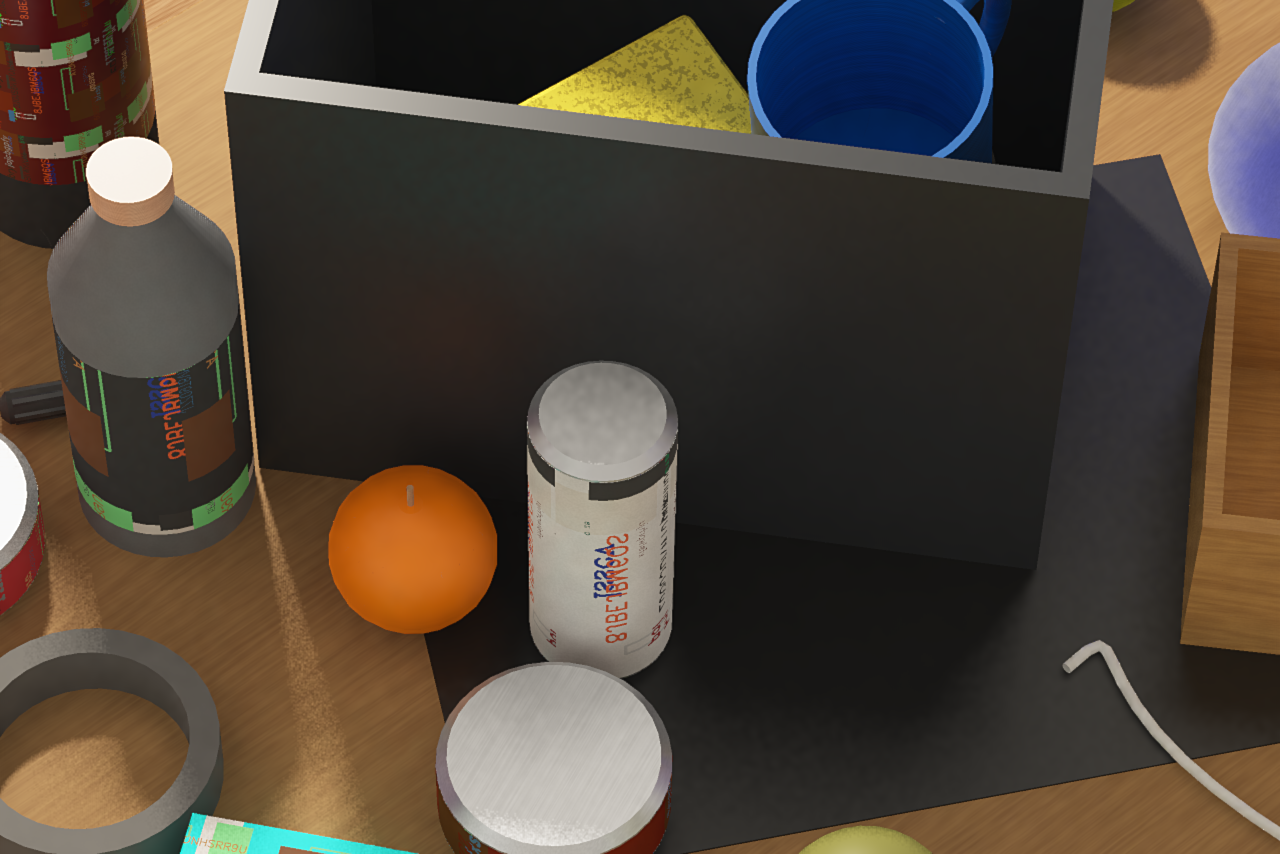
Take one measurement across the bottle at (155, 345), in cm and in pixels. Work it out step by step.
Actual size ≈ 6.7 cm
Edges: (58, 358), (242, 335)
Apparent size = sqrt((242 - 58)^2 + (358 - 335)^2) = 185 px
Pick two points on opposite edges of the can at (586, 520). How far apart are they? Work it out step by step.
Actual size ≈ 5.2 cm
Edges: (528, 520), (674, 520)
Apparent size = 674 - 528 = 146 px
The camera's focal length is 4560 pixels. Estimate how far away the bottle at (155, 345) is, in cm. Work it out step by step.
Distance = focal length * actual size / apparent size = 4560 * 6.7 / 185 = 165.1 cm
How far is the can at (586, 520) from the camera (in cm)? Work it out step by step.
Distance = focal length * actual size / apparent size = 4560 * 5.2 / 146 = 162.4 cm
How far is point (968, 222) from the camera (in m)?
1.569
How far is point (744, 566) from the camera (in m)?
1.725
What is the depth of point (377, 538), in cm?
166.5
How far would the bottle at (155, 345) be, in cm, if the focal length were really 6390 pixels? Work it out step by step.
Distance = focal length * actual size / apparent size = 6390 * 6.7 / 185 = 231.4 cm
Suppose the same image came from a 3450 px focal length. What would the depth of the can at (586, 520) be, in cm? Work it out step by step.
Distance = focal length * actual size / apparent size = 3450 * 5.2 / 146 = 122.9 cm
